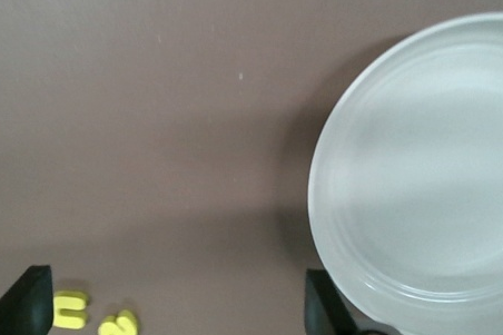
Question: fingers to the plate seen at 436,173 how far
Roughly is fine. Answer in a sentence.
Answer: Measured at the fingertips, my distance to the plate seen at 436,173 is 0.18 m.

